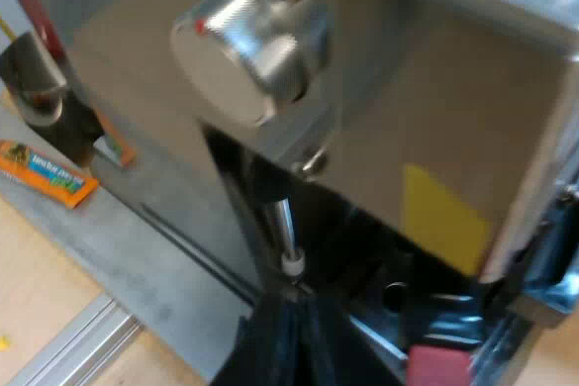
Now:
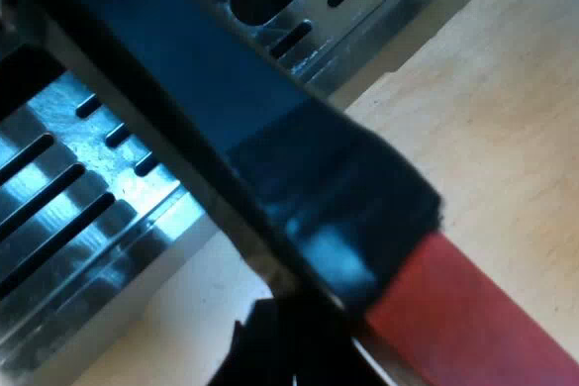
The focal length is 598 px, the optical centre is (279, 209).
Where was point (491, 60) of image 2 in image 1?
out of view
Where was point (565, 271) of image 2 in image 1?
out of view
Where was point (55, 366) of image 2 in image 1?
[516, 366]
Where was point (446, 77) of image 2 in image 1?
out of view
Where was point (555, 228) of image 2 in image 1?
out of view
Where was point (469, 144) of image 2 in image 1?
out of view
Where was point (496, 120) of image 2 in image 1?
out of view
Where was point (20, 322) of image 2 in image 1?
[496, 333]
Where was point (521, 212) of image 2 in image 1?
out of view
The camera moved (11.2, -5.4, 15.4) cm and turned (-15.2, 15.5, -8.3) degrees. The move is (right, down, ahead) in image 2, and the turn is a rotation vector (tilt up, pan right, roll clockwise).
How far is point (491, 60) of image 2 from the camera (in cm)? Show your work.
Same point in image 1: out of view, so can't triangulate
Depth by eye ≈ 34.6 cm
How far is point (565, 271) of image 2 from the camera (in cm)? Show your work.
Same point in image 1: out of view, so can't triangulate
Depth by eye ≈ 31.8 cm
